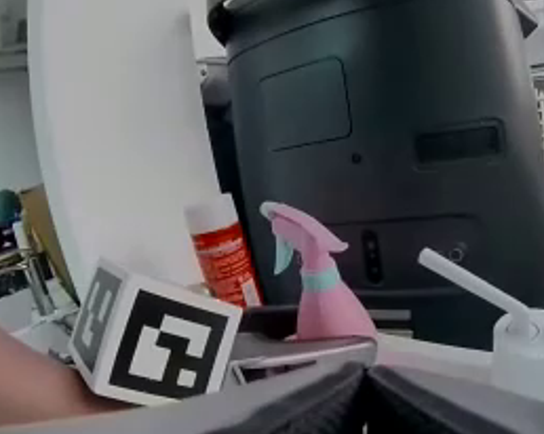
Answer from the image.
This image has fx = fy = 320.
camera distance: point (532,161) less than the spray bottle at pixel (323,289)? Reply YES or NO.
NO.
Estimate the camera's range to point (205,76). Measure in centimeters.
Approximately 94.0 cm.
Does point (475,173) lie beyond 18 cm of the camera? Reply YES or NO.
YES.
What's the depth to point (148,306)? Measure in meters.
Approximately 0.167 m.
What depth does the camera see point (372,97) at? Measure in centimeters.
Approximately 42.0 cm.
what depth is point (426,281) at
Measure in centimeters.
Approximately 43.9 cm.
